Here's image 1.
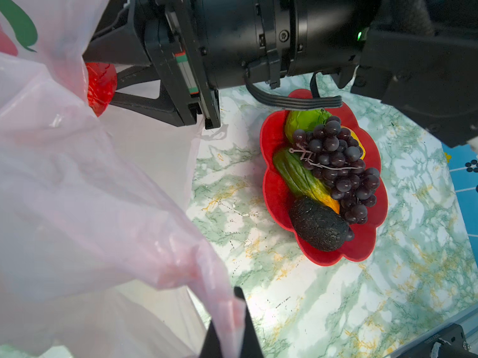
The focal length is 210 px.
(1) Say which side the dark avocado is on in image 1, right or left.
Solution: right
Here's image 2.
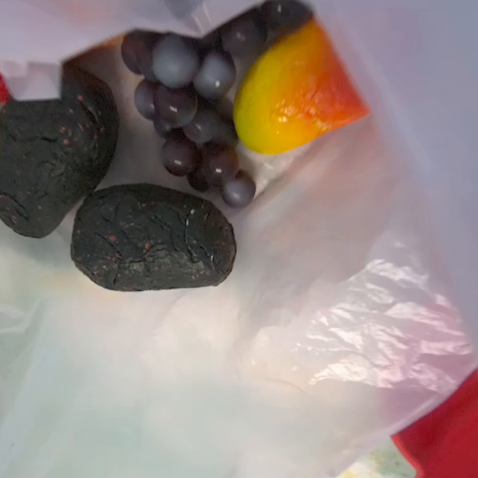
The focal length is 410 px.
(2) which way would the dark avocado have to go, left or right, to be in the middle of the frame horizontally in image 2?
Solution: right
